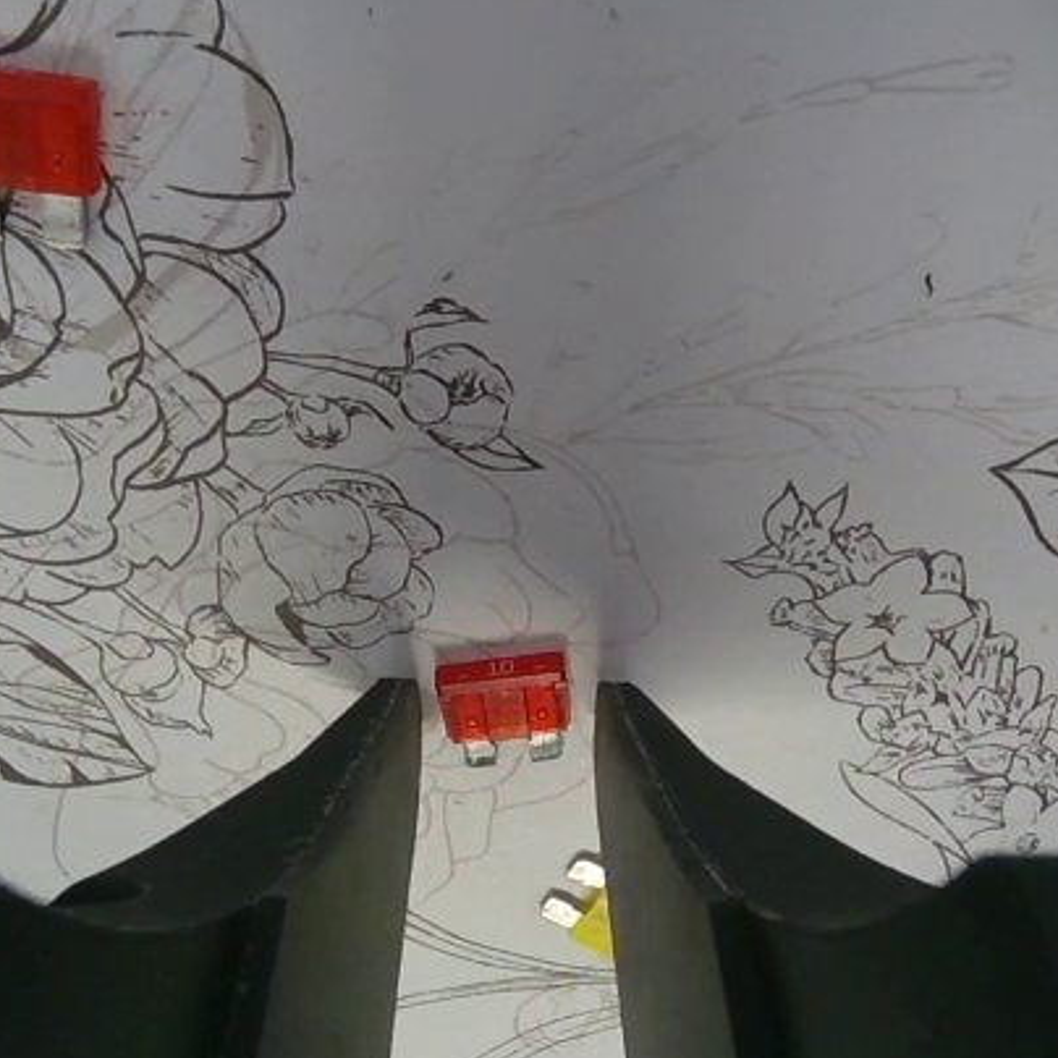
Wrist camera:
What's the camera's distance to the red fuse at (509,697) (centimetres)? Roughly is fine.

15 centimetres

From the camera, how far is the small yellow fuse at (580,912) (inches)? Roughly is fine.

7 inches

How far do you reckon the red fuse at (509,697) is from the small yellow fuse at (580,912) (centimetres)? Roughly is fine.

5 centimetres

